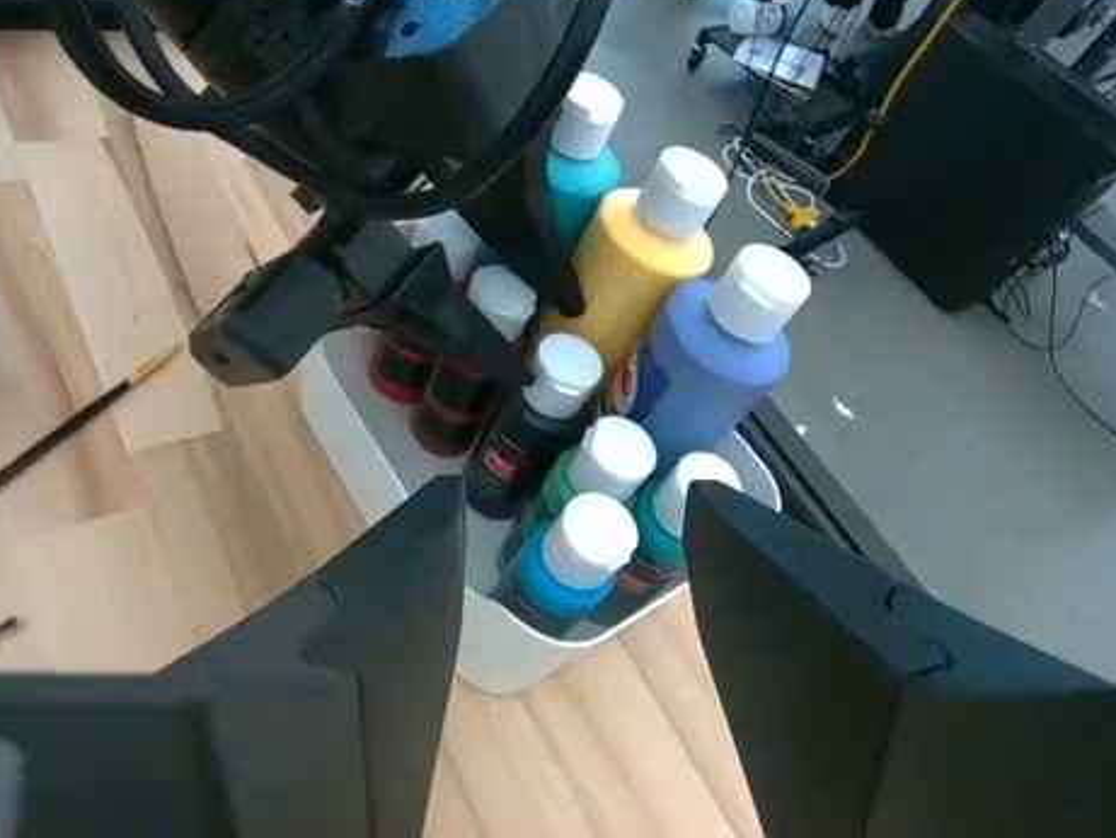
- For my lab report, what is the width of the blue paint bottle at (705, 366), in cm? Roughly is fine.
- 5 cm.
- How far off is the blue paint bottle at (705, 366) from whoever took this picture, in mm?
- 270 mm.
